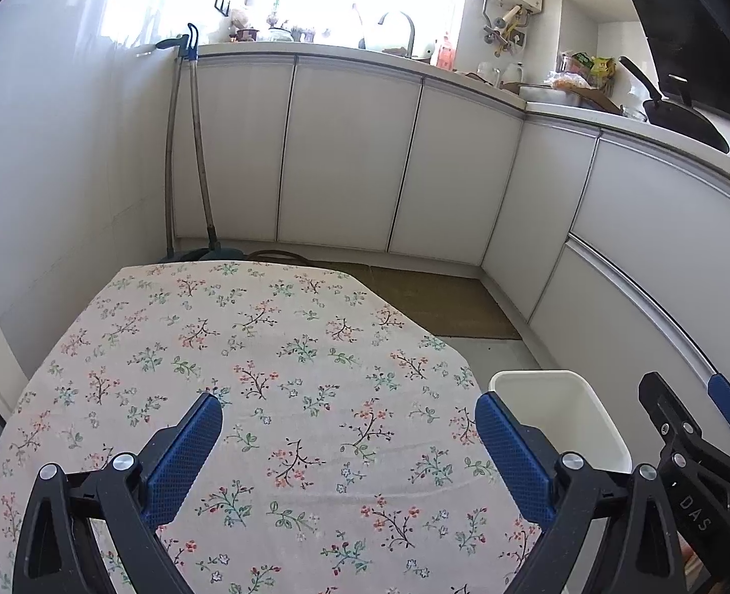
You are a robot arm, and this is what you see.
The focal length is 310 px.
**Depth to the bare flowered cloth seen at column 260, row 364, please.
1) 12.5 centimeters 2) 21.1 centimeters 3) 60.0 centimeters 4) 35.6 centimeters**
4

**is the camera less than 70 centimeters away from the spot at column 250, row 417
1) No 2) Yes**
2

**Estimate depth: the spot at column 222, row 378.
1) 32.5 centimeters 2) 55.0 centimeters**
1

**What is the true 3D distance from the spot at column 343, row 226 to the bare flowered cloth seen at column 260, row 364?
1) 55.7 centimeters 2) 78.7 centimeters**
2

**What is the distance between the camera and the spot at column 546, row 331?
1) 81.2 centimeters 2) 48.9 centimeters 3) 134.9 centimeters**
1

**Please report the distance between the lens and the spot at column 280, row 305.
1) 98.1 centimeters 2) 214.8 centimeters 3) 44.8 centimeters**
3

